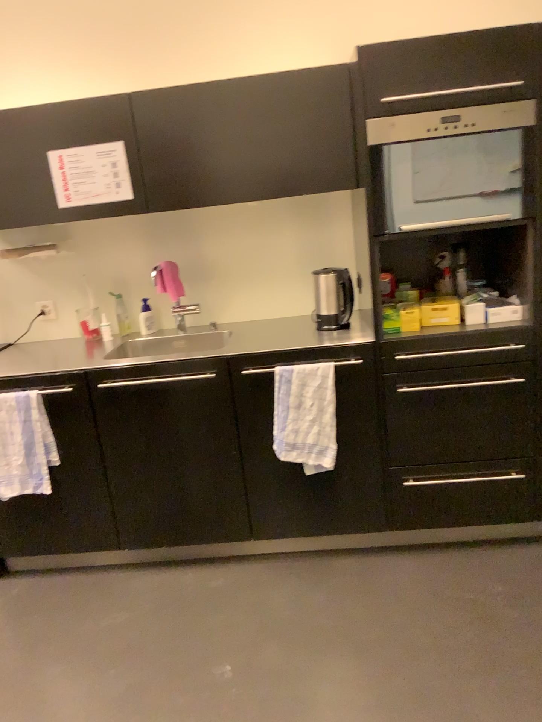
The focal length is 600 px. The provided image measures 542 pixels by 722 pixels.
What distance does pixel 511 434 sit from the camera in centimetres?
225

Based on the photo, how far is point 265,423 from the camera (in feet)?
7.54

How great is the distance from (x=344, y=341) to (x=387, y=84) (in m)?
0.90

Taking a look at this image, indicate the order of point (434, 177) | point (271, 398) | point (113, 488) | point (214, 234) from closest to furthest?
point (434, 177)
point (271, 398)
point (113, 488)
point (214, 234)

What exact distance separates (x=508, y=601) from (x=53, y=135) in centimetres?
239

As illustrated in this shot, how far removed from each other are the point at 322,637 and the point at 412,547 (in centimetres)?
61

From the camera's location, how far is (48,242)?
9.13 feet

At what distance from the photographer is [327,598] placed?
7.17 feet

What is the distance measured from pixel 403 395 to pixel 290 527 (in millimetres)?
715

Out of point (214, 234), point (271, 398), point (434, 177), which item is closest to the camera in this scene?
point (434, 177)

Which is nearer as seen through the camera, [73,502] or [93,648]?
[93,648]

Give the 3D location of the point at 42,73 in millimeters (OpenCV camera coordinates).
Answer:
(-983, -1211, 2590)

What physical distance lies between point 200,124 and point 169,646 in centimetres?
188

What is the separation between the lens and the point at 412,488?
7.62 ft

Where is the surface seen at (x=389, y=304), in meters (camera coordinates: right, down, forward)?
(0.49, -0.20, 2.47)

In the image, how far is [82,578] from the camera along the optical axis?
2.47 meters

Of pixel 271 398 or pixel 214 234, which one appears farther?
pixel 214 234

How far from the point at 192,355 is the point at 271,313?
62 centimetres

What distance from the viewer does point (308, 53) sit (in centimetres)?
249

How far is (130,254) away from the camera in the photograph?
2.78 m

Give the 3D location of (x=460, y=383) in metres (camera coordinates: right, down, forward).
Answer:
(0.70, 0.11, 2.21)

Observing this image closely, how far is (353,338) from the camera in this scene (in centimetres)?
232

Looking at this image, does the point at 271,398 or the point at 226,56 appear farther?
the point at 226,56
